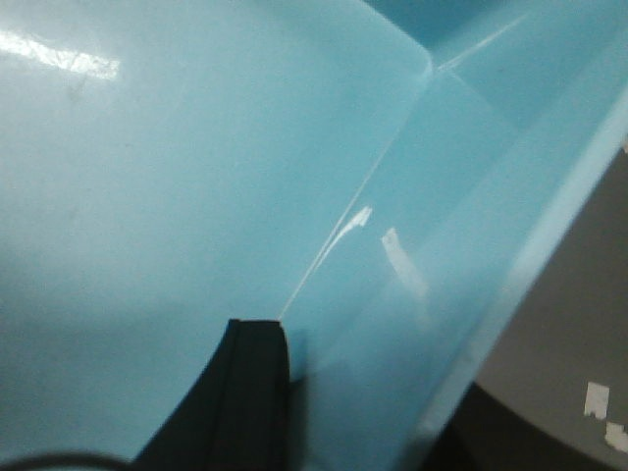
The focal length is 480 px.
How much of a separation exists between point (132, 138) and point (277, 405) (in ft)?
0.291

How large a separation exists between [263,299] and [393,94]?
73mm

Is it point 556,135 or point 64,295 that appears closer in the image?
point 556,135

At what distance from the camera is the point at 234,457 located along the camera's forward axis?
64 millimetres

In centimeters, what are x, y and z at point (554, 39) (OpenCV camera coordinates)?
(5.2, -3.8, 10.4)

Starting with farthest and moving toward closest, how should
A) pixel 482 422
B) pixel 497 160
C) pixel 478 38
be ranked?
pixel 478 38
pixel 497 160
pixel 482 422

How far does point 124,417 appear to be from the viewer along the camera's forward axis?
5.40 inches

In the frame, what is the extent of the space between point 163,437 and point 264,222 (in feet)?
0.269

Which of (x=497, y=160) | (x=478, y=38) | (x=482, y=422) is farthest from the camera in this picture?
(x=478, y=38)

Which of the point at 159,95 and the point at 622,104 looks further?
the point at 159,95

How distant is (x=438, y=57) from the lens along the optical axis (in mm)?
143

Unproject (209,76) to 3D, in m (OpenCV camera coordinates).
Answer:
(-0.029, -0.041, 0.140)

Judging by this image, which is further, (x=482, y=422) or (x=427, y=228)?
(x=427, y=228)

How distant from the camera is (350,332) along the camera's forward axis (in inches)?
3.89

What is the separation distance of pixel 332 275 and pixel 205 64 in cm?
7.0

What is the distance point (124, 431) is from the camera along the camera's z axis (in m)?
0.137

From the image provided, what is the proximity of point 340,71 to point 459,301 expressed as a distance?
3.70 inches

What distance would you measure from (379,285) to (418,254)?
0.012m

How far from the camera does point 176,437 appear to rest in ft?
0.222

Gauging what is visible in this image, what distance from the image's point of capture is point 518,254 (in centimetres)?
7.1

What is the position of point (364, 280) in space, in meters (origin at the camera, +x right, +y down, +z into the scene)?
(0.012, 0.014, 0.112)

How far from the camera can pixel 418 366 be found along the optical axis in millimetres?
75

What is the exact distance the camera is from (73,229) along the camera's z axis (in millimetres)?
134
